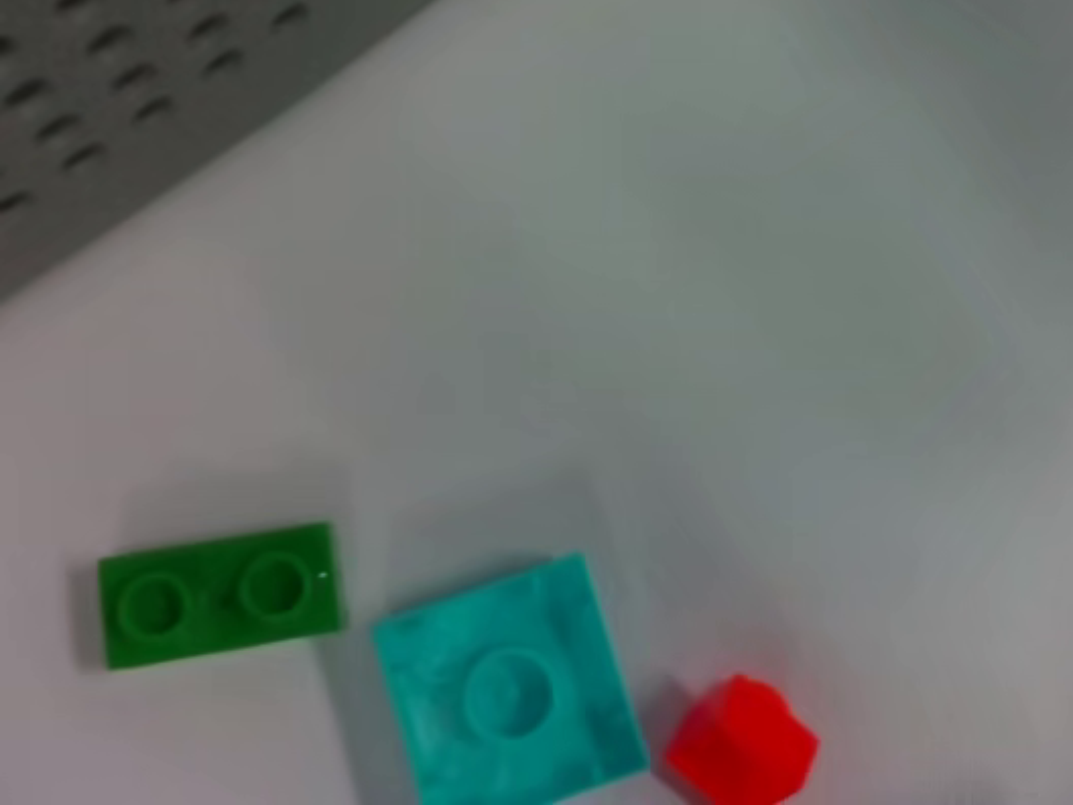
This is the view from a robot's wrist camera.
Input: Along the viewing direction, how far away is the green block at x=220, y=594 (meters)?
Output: 0.173 meters
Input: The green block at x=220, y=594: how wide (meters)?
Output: 0.015 meters
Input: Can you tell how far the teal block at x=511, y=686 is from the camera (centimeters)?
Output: 17.7 centimeters
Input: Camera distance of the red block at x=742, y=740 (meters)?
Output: 0.175 meters
